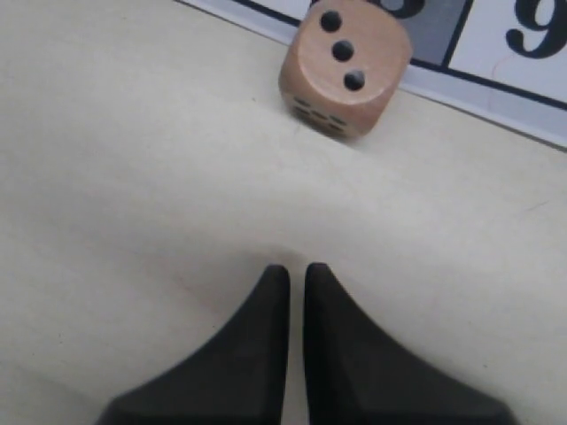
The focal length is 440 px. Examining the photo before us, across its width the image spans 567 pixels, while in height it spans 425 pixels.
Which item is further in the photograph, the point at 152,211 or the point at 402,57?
the point at 152,211

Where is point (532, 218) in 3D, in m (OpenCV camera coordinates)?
(0.079, 0.007, 0.140)

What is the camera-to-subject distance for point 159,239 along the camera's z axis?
0.143m

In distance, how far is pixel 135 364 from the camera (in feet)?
0.466

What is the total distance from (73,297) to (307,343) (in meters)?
0.083

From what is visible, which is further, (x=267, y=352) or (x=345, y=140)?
(x=345, y=140)

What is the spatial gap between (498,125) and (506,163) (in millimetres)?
12

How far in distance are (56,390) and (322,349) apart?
109mm

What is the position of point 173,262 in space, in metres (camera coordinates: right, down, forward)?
(-0.036, 0.022, 0.143)

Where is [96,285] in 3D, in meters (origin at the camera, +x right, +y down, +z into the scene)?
(-0.061, 0.030, 0.143)

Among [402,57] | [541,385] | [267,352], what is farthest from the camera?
[541,385]

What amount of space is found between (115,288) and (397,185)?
0.098 meters

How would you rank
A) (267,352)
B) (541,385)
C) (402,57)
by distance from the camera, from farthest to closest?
(541,385) > (402,57) > (267,352)

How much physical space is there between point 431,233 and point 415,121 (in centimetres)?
3.6

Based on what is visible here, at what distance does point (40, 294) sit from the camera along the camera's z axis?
0.472ft

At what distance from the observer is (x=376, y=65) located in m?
0.115

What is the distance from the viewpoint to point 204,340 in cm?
14.1

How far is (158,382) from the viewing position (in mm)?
62

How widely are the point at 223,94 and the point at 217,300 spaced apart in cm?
6.8

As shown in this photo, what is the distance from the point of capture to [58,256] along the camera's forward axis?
14.4cm

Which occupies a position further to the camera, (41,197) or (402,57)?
(41,197)

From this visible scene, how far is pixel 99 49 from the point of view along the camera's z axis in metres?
0.146

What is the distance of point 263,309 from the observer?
0.294ft
